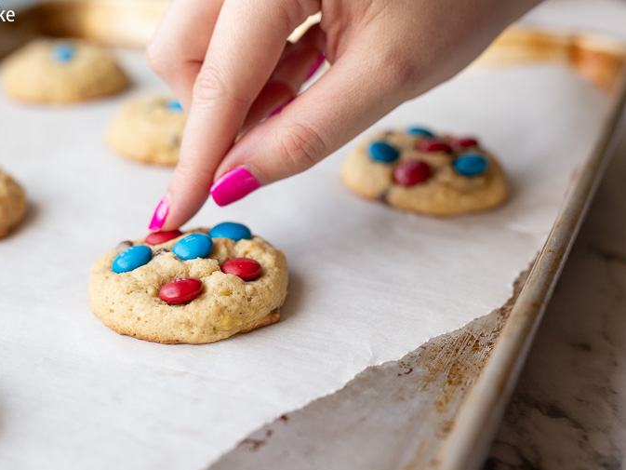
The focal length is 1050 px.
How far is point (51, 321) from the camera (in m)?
0.338
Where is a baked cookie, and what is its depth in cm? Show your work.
Position in the image: (189, 284)
Opposite edges: (88, 293), (286, 276)
Apparent size = √((286 − 88)² + (293 − 276)²) = 199 px
True size ≈ 6.3 cm
Distance = focal length × true size ÷ apparent size = 1050 × 6.3 ÷ 199 = 33.2 cm
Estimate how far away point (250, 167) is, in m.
0.327
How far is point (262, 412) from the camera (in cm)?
29.9
